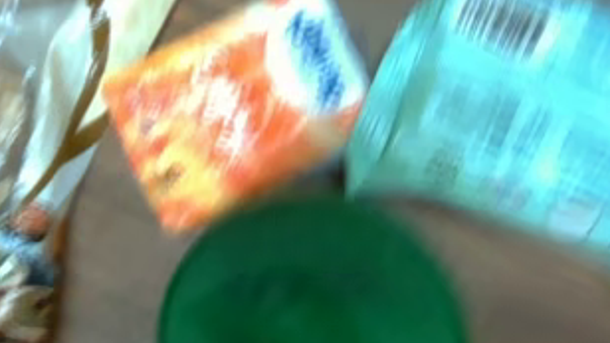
1. I want to know how far the surface at 458,219 is from the camera.
[a] 215 mm [b] 54 mm [c] 428 mm [d] 108 mm
a
2. Distance between the surface at 458,219 and the surface at 115,272 please
[a] 170 mm [b] 116 mm
b
3. Quick one: depth of the surface at 115,272?
[a] 367 mm [b] 127 mm [c] 216 mm
c
4. What's the z-distance of the surface at 521,308 from the camera?
[a] 215 mm [b] 401 mm [c] 62 mm [d] 115 mm
a
5. what depth is the surface at 111,147 at
[a] 131 mm [b] 216 mm
b
6. Checking: how far is the surface at 90,58 from my camera right now?
[a] 104 mm [b] 204 mm
b
7. I'd like the distance from the camera to the surface at 325,114.
[a] 191 mm [b] 309 mm
a
